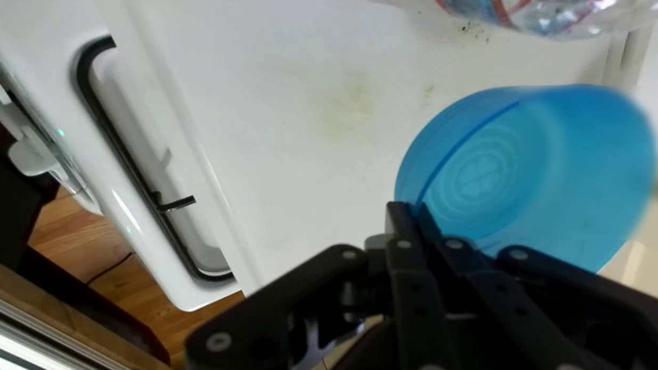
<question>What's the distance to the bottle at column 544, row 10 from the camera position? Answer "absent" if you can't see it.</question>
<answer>About 12.6 cm.</answer>
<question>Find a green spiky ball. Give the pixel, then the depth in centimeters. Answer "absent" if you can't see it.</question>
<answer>absent</answer>
